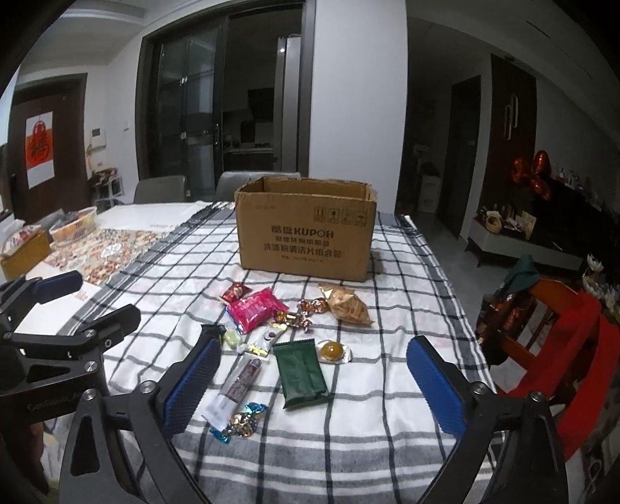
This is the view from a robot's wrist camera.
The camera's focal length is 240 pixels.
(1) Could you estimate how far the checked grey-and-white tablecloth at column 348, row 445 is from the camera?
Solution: approximately 179 millimeters
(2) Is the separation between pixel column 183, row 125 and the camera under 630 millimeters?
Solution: nope
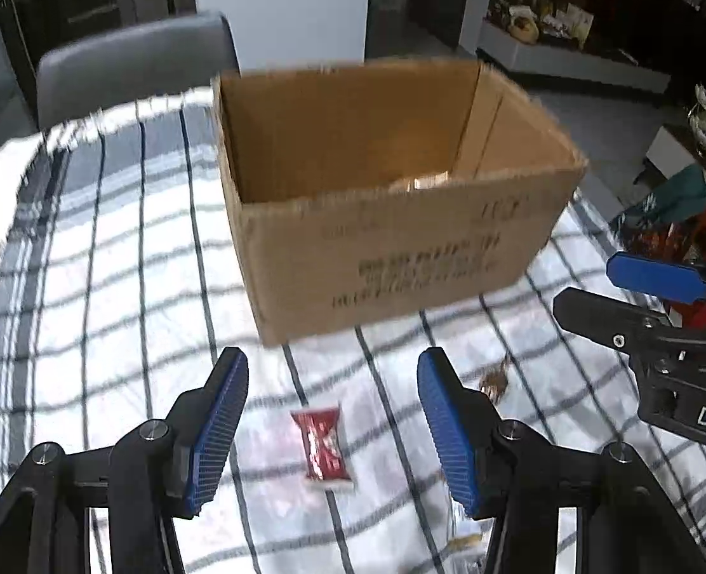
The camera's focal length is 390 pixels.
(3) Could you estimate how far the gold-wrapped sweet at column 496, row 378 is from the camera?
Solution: approximately 278 millimeters
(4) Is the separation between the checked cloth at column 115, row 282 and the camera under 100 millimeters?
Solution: nope
